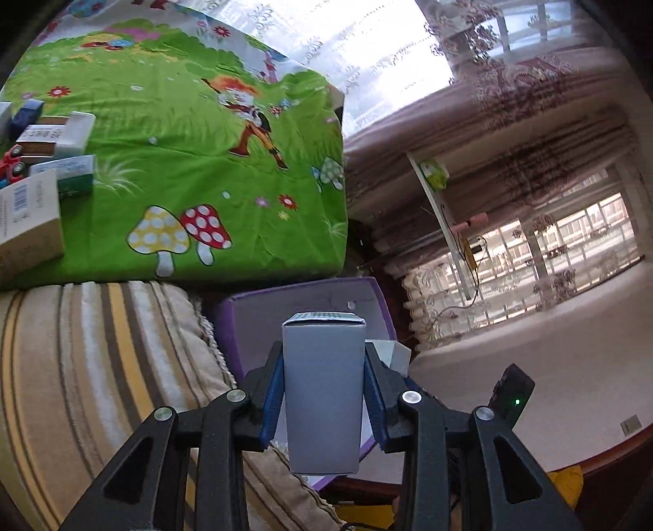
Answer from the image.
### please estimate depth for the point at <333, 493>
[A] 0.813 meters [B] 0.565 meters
[A] 0.813 meters

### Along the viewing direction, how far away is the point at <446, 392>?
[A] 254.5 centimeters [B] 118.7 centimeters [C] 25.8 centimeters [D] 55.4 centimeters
[B] 118.7 centimeters

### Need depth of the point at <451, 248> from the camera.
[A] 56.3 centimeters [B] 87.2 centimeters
[B] 87.2 centimeters

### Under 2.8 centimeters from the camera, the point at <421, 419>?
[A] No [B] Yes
[A] No

